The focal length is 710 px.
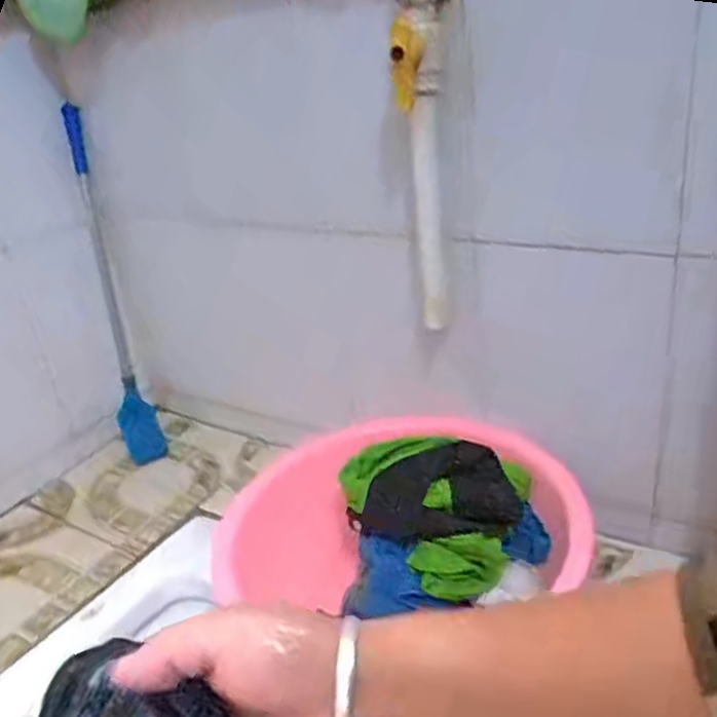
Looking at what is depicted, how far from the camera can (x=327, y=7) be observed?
27.57 inches

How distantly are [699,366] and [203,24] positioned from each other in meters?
0.779

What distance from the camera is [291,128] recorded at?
88.8cm

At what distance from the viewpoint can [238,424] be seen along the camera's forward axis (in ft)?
3.869

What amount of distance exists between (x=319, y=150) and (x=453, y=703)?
713mm

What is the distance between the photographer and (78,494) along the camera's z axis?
1.039 metres

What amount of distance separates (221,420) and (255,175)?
0.415m

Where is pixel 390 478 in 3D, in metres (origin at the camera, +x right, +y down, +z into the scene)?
(0.036, 0.133, 0.792)

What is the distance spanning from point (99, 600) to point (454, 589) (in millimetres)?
436

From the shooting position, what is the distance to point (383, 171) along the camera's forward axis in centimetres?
79.3

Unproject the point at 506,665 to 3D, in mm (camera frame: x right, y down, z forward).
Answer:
(58, 121, 280)

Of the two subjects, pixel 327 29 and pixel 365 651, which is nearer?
pixel 365 651

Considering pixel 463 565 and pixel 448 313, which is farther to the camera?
pixel 448 313

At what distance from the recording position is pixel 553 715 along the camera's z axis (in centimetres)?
27.9

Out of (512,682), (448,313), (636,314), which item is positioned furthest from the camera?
(448,313)

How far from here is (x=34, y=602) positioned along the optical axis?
0.864 m

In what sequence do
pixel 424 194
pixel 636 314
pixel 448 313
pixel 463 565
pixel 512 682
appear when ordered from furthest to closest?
pixel 448 313 → pixel 636 314 → pixel 424 194 → pixel 463 565 → pixel 512 682

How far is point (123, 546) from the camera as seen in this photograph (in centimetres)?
93.5

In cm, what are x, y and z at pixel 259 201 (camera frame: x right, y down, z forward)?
(-14.4, -22.8, 103.7)

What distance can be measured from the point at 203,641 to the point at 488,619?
11.5 cm

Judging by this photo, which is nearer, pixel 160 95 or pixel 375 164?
pixel 375 164

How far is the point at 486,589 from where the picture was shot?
0.699 meters

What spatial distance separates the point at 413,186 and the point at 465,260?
0.115 m
